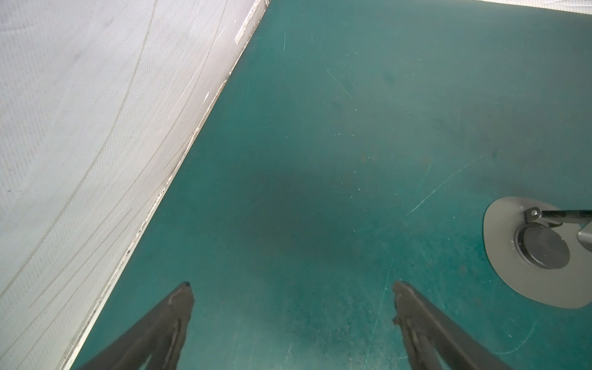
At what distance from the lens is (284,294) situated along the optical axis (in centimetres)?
18.3

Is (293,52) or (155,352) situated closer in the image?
(155,352)

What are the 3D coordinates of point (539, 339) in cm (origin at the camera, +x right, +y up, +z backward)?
(18.6, -11.3, -15.7)

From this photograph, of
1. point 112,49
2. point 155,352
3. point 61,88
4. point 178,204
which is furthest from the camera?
point 178,204

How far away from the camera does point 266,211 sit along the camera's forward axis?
21.2 centimetres

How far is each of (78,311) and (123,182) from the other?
0.131m

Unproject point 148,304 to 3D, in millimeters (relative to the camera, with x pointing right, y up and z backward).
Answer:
(-132, -106, -189)

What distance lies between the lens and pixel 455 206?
0.198m

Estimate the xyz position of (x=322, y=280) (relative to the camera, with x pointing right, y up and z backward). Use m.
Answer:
(0.026, -0.083, -0.184)

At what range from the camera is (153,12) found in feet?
0.653

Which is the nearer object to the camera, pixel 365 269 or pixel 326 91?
pixel 365 269

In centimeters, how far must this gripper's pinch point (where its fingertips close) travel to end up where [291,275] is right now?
9.8

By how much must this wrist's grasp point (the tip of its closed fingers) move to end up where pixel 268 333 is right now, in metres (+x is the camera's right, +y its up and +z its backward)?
(-0.020, -0.068, -0.079)

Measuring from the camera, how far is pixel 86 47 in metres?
0.158

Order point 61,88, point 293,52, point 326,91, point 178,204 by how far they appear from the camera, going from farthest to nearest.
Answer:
point 293,52 > point 326,91 > point 178,204 > point 61,88

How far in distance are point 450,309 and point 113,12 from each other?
0.356 meters

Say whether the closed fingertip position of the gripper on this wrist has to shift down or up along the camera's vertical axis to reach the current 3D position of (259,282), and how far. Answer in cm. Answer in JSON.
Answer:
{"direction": "down", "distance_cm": 3.6}

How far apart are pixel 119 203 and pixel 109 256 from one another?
5.7cm

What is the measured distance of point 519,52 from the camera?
0.844 feet

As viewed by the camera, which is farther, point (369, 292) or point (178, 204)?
point (178, 204)

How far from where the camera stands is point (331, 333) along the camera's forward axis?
169 millimetres

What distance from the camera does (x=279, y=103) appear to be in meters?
0.260

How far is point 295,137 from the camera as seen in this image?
240 mm

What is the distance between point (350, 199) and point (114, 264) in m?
0.271

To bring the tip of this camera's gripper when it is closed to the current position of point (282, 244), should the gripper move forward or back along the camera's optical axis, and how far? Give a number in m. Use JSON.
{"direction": "forward", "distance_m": 0.104}

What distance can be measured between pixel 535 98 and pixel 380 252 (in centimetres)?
24.6

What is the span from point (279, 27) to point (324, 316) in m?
0.352
